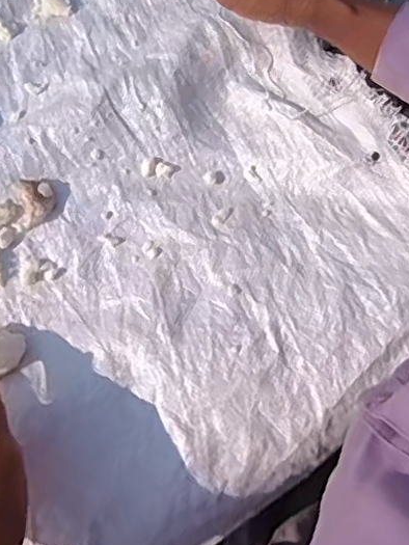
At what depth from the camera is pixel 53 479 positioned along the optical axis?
46.0 centimetres

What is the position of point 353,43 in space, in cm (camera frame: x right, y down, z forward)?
(11.5, -17.5, 42.4)

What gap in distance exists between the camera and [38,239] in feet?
1.760

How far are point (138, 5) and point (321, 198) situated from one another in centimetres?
28.4

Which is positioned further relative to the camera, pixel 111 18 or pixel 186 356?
pixel 111 18

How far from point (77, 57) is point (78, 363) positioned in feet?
0.991

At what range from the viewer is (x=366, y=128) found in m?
0.501

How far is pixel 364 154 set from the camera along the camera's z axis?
50.4 centimetres

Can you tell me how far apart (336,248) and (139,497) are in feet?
0.772

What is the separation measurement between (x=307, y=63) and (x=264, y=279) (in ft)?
0.680

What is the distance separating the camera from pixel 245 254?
0.506 metres

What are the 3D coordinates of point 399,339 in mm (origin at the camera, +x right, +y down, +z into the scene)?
(145, 45, 476)

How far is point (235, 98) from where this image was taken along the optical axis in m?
0.548

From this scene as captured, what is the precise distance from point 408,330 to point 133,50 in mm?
362

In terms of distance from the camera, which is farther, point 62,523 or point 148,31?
point 148,31

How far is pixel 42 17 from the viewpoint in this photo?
23.10 inches

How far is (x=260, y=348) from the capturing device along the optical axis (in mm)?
476

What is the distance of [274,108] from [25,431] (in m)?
0.337

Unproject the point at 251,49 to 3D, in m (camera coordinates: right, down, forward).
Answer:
(0.048, -0.219, 0.543)

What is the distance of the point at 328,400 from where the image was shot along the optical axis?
47.3 cm

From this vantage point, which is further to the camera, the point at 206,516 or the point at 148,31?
the point at 148,31
